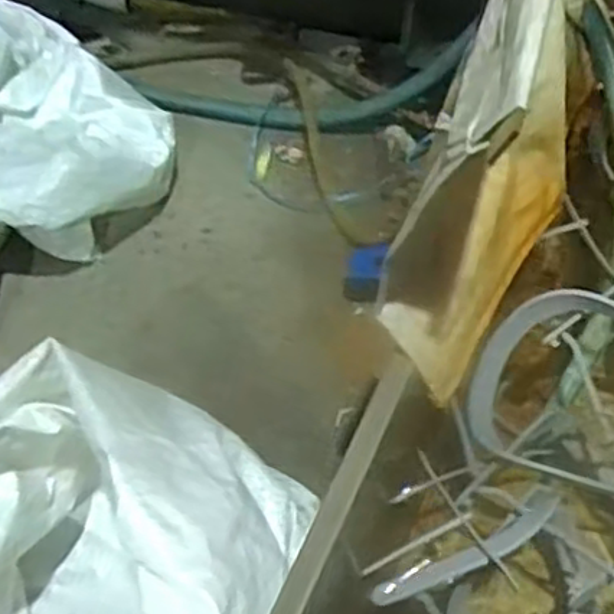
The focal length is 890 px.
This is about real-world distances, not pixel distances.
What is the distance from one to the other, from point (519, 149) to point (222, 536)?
1.403 feet

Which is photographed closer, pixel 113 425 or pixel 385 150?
pixel 113 425

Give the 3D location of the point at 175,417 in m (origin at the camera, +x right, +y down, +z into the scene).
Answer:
(-0.107, 0.093, 0.748)

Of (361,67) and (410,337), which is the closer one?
(410,337)

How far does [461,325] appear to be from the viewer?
2.396 ft

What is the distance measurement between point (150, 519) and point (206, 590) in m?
0.070

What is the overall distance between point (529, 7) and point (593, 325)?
1.260 feet

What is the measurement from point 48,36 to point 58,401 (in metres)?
0.569

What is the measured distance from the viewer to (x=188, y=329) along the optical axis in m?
1.100

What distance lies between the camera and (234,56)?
49.76 inches

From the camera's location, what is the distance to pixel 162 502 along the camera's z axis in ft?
2.195

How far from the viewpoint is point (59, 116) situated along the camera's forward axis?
116.6 centimetres

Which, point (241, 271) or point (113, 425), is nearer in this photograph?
point (113, 425)

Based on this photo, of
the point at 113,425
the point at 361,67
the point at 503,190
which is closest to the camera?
the point at 113,425

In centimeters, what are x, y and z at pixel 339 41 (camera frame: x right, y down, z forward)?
(5.0, -36.5, 131.0)

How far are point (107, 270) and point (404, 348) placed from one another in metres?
0.554

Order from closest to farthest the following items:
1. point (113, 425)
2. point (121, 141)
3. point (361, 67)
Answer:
point (113, 425), point (121, 141), point (361, 67)

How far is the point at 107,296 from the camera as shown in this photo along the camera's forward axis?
3.679 feet

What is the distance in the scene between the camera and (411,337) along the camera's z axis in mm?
696

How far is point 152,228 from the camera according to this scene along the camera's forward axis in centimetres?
116.5

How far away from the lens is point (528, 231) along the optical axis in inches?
32.50

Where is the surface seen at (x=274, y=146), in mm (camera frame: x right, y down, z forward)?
(-38, -202, 1202)

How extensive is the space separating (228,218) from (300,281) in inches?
4.73
